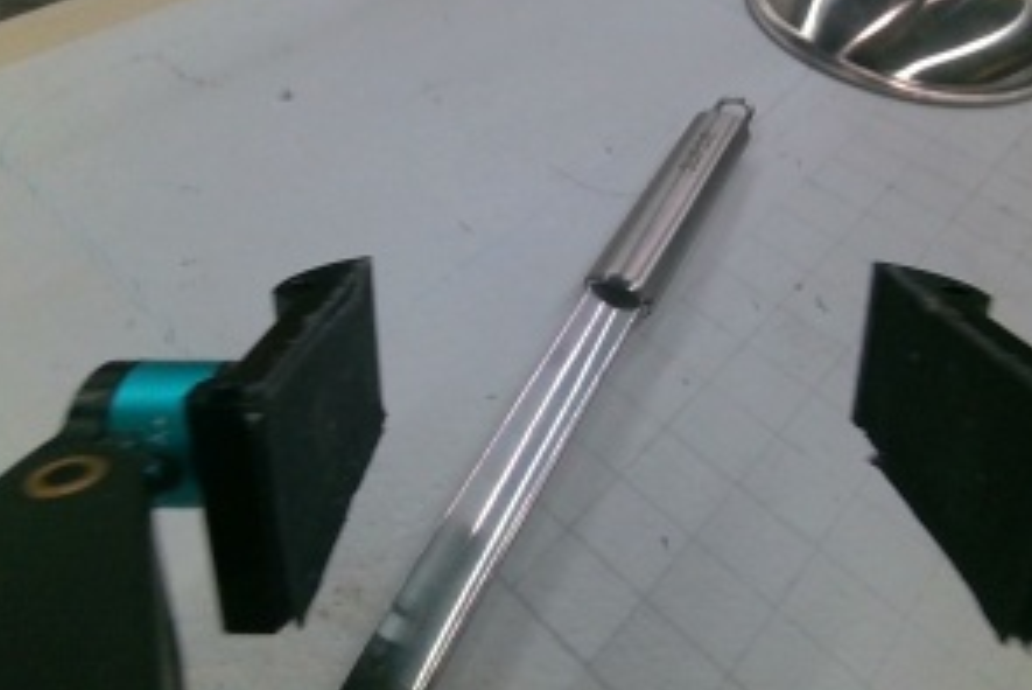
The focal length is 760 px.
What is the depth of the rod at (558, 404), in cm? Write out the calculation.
Physical span ~ 1.6 cm
Endpoints: (526, 386), (577, 416)
Span in pixels = sqrt((577 - 526)**2 + (416 - 386)**2) = 59 px
Depth = focal length * physical span / span in pixels = 760 * 1.6 / 59 = 20.6 cm
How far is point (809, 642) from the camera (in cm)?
17.0
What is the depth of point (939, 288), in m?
0.095
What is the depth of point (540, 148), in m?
0.280
